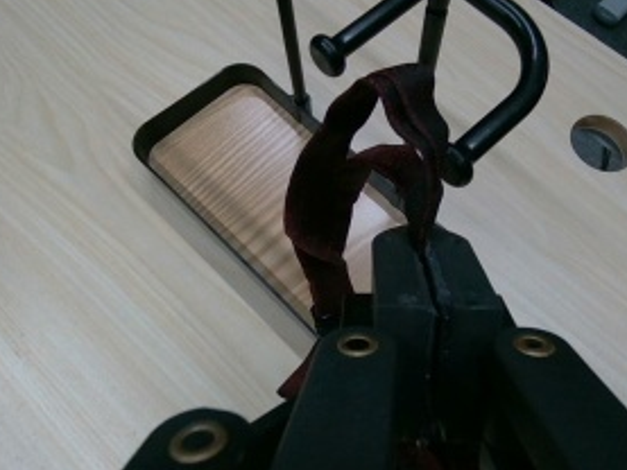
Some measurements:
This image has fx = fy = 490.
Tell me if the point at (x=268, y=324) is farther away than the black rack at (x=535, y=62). Yes
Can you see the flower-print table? No
